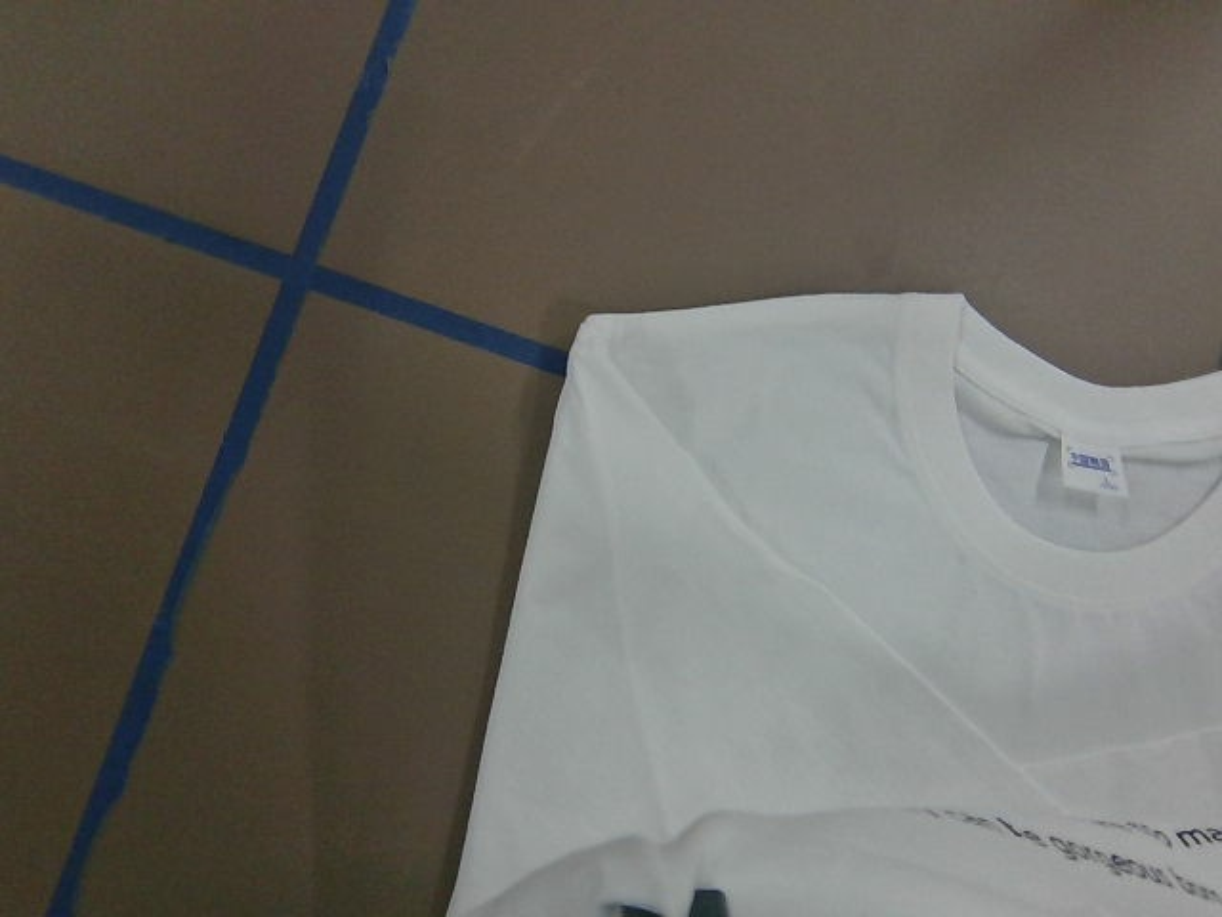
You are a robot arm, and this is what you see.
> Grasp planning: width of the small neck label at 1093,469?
About 0.8 inches
